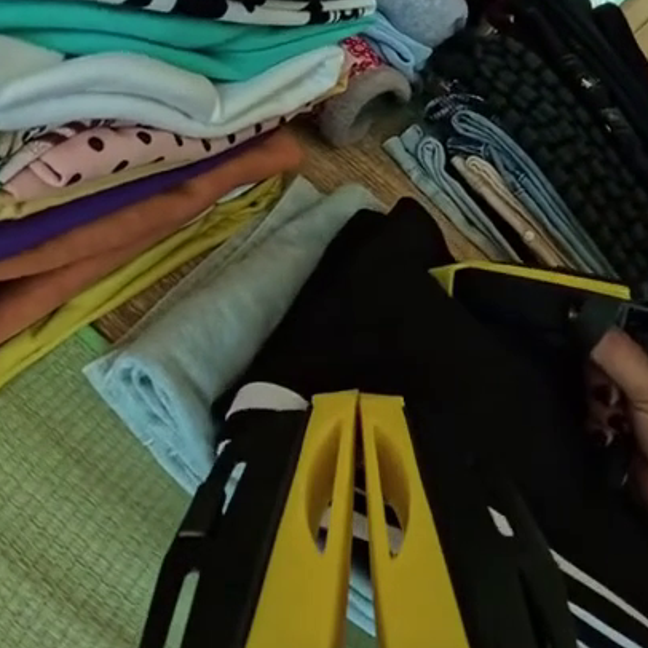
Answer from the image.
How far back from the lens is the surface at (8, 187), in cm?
About 13.8 cm
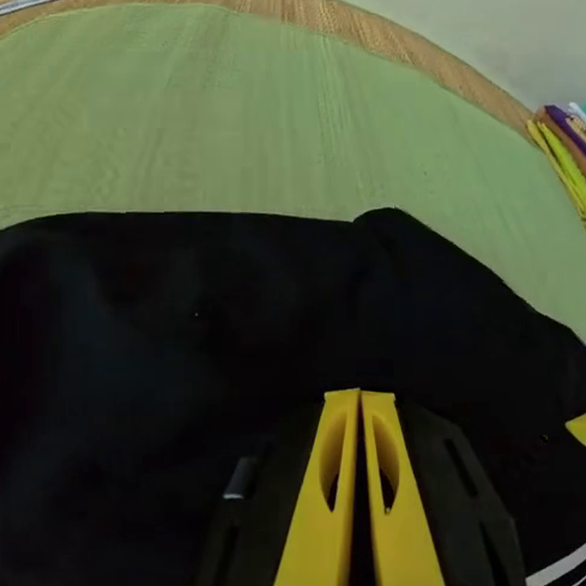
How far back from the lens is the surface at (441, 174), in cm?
About 43.0 cm
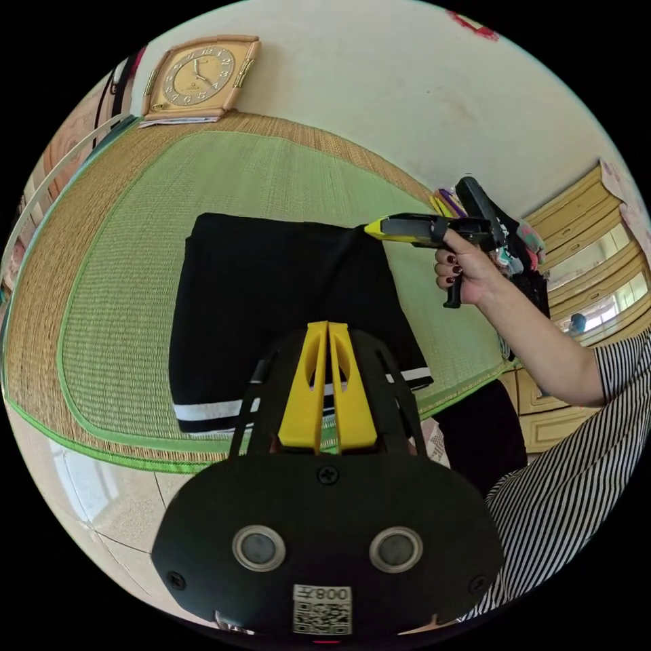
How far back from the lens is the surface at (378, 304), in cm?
About 33.8 cm
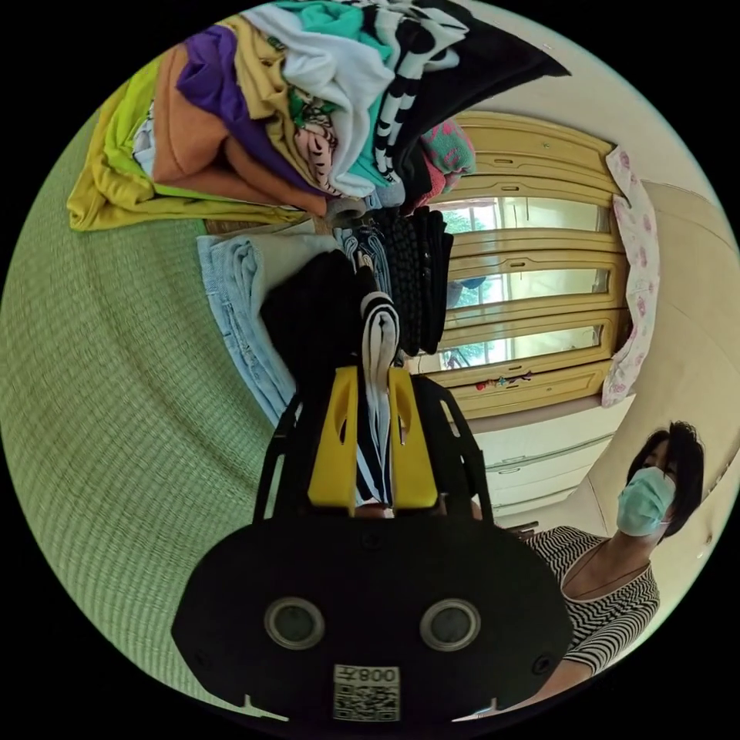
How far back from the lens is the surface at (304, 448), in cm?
About 7.8 cm
